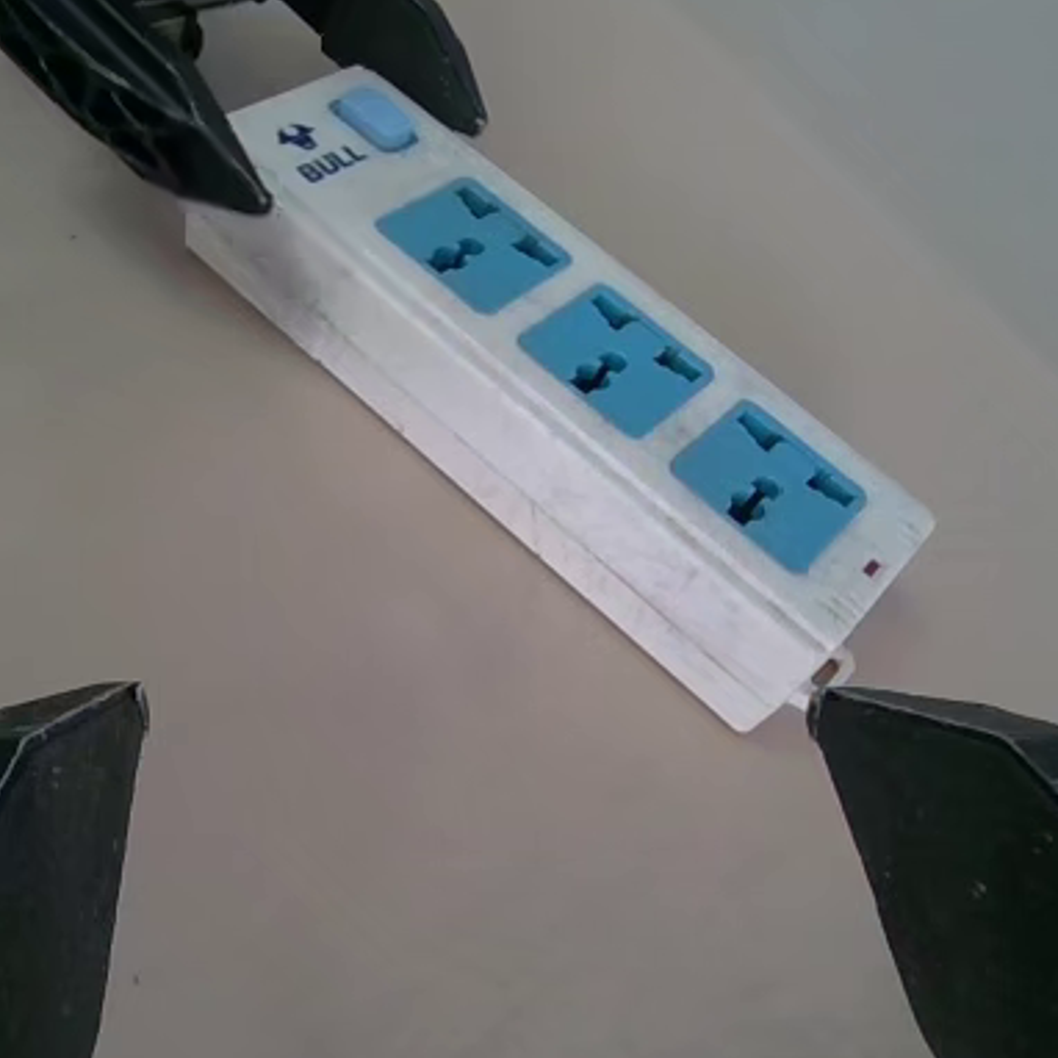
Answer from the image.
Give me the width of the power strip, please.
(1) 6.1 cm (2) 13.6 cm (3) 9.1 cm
1

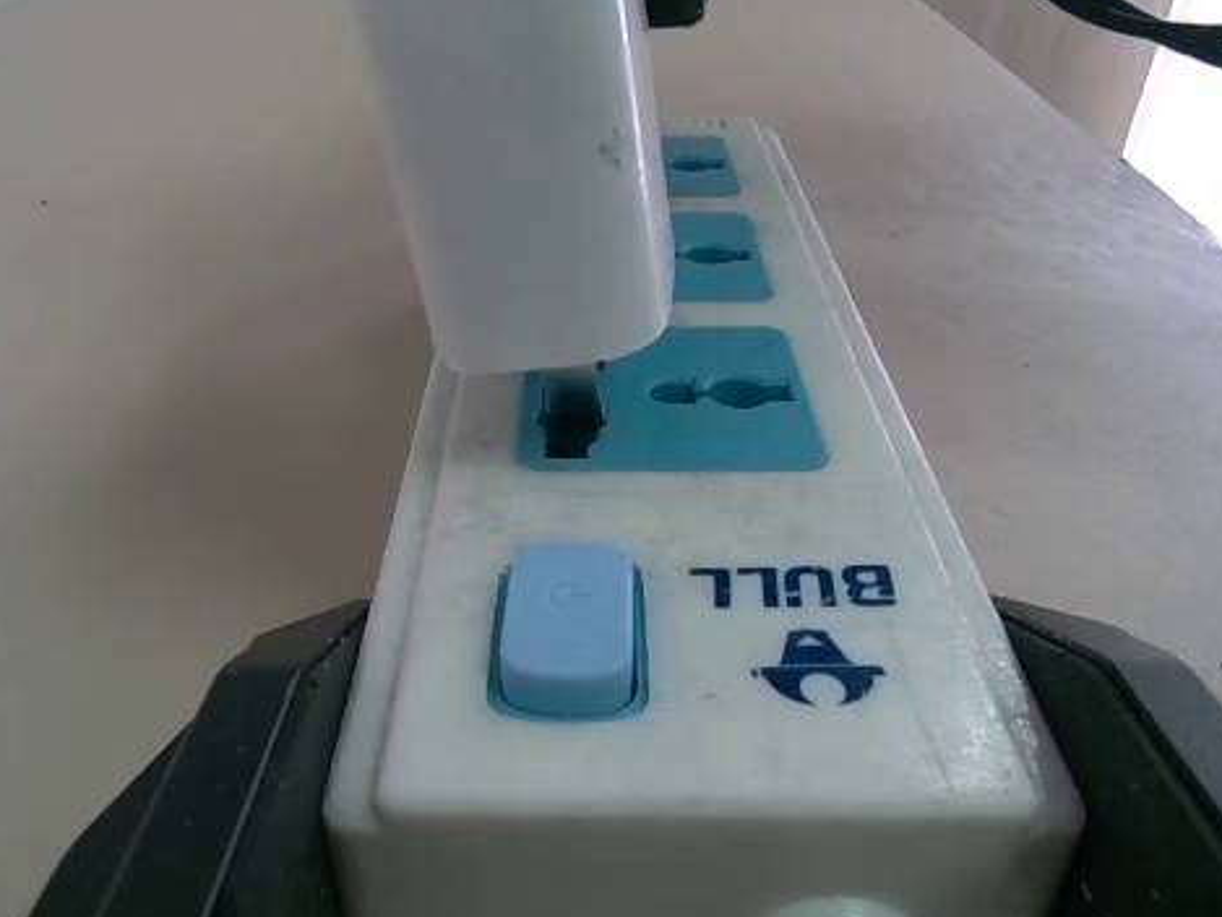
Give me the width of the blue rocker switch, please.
1.1 cm

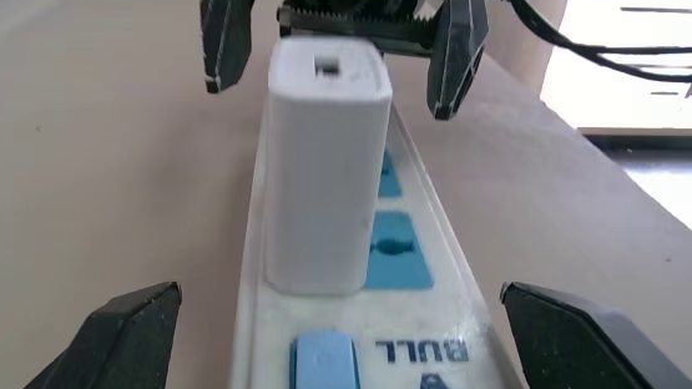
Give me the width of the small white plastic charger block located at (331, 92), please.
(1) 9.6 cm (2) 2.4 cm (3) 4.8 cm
2

